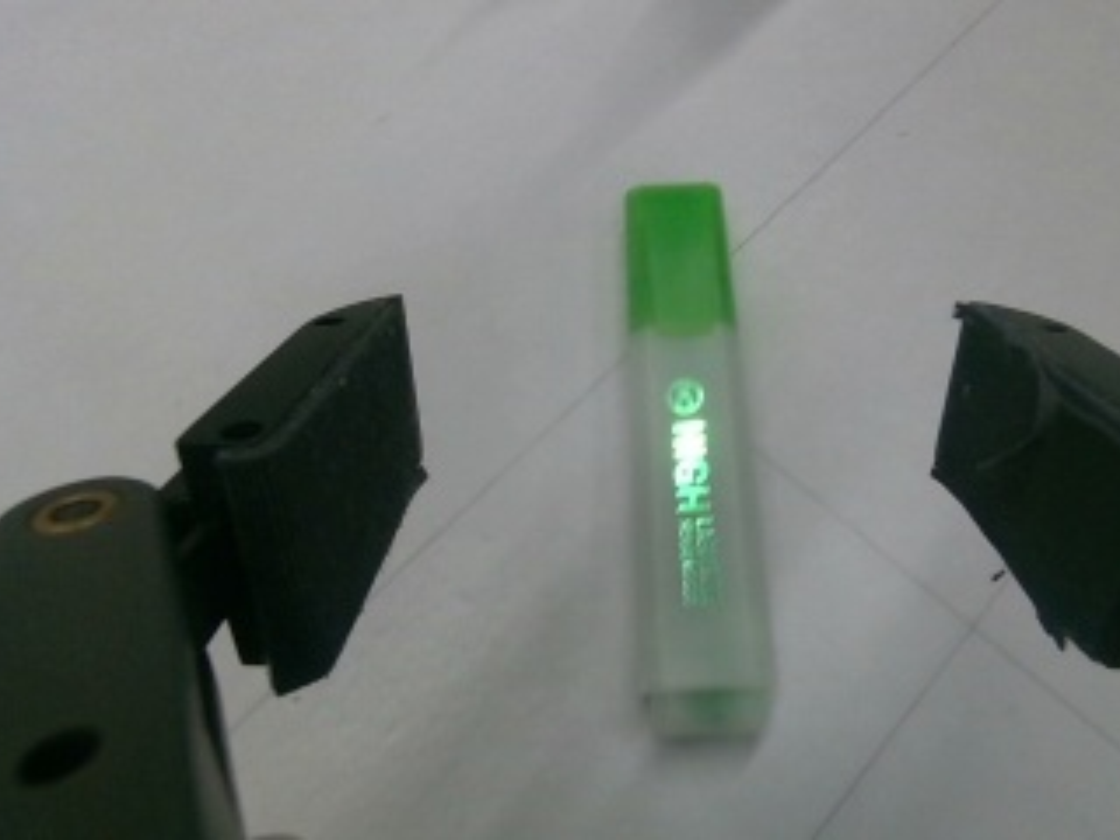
Question: Looking at the picture, what's the actual width of the green cap at 673,215?
A) 2.2cm
B) 1.1cm
Answer: A

Question: Which of the green cap at 673,215 or the green-capped highlighter at 705,603 is the shorter distance from the camera?
A) the green-capped highlighter
B) the green cap
Answer: A

